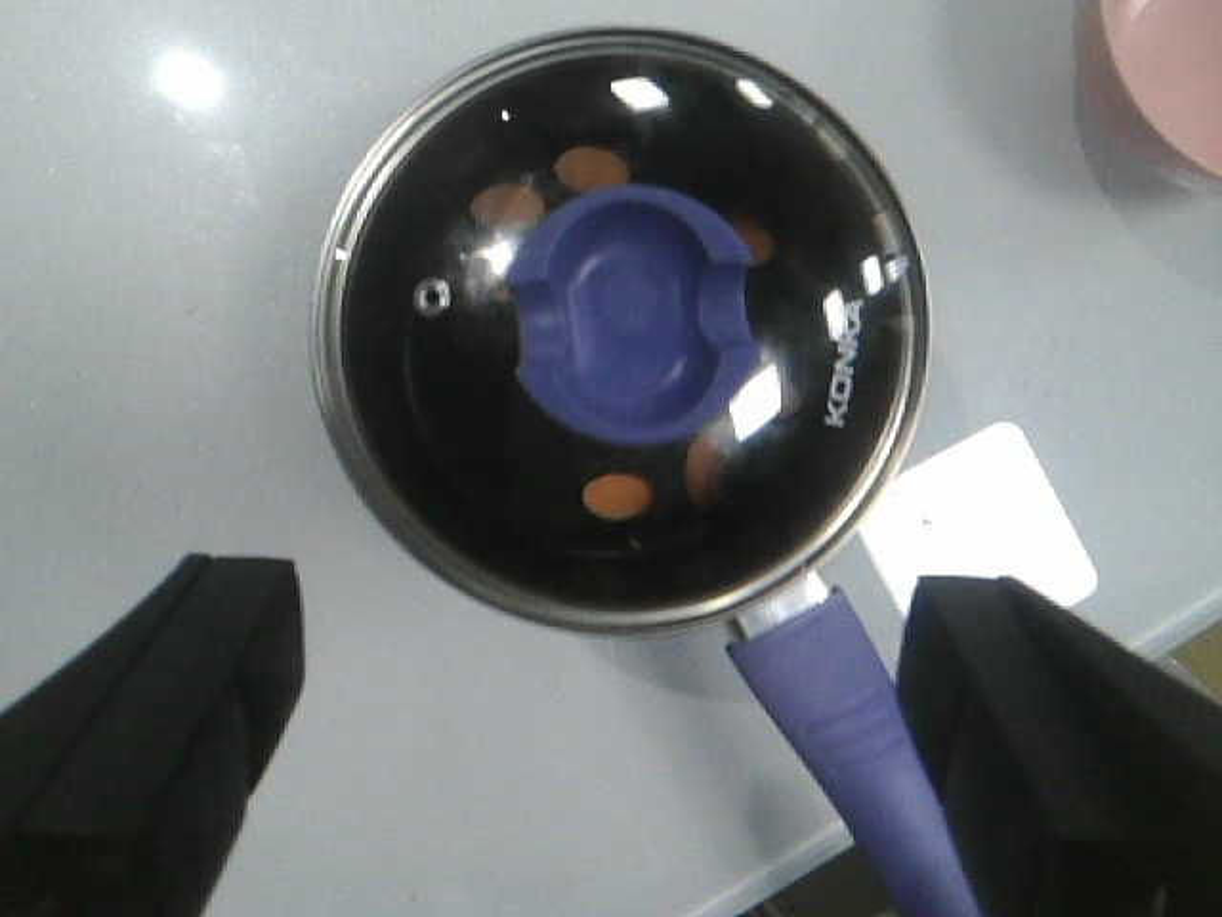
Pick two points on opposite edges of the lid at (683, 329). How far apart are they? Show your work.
Actual size ≈ 17.1 cm
Opposite edges: (316, 329), (927, 329)
Apparent size = 927 - 316 = 611 px
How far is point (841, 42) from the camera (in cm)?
35.7
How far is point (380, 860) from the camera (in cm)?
34.4
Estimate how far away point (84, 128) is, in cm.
34.5
